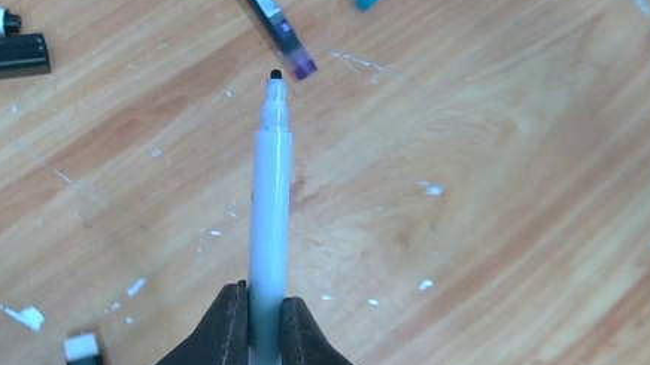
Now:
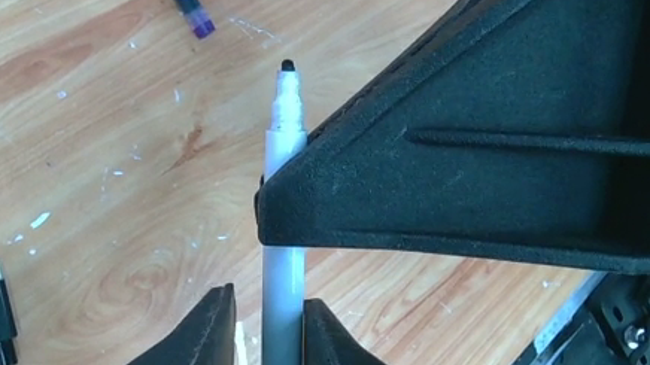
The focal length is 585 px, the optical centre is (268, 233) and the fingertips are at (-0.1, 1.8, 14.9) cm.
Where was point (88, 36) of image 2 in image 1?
[182, 88]
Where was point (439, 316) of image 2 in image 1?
out of view
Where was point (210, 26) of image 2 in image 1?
[312, 65]
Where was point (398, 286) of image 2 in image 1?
[528, 345]
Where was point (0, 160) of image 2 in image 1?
[96, 226]
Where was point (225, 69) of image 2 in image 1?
[329, 111]
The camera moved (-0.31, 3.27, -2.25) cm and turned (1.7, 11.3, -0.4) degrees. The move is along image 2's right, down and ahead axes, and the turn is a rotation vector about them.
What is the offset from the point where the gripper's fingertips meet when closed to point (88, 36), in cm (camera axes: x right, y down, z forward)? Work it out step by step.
Match in image 1: (182, 88)
Lens distortion: small
Without the rotation = (182, 88) rotated by (-1.7, -11.3, 0.4) degrees = (61, 99)
Disparity in y = 99 - 36 = 63 px
Pixels from centre = 99 - 233 = -134 px
Depth = (focal length × move down - pixels from centre × move ahead) / disparity = (585 × 3.27 - (-134) × (-2.25)) / 63 = (1912.95 - 301.5) / 63 = 1611.45 / 63 = 25.6 cm
Right of the camera = (x - centre x) × depth / focal length = (88 - 268) × 25.6 / 585 = -7.9 cm
Down from the camera = (y - centre y) × depth / focal length = (36 - 233) × 25.6 / 585 = -8.6 cm
Offset = (right, down, depth) - fingertips = (-7.9, -8.6, 25.6) - (-0.1, 1.8, 14.9) = (-7.8, -10.4, 10.7) cm
If I closed now, would that point be between the fingertips? no
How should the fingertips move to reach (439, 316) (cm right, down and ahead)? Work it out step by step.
Match in image 1: out of view, so can't triangulate
Depth ≈ 31.7 cm
Right of the camera = (x - centre x) × depth / focal length = (439 - 268) × 31.7 / 585 = 9.3 cm
Down from the camera = (y - centre y) × depth / focal length = (316 - 233) × 31.7 / 585 = 4.5 cm
Offset = (right, down, depth) - fingertips = (9.3, 4.5, 31.7) - (-0.1, 1.8, 14.9) = (9.4, 2.7, 16.8) cm
If I closed now, would that point be between the fingertips? no
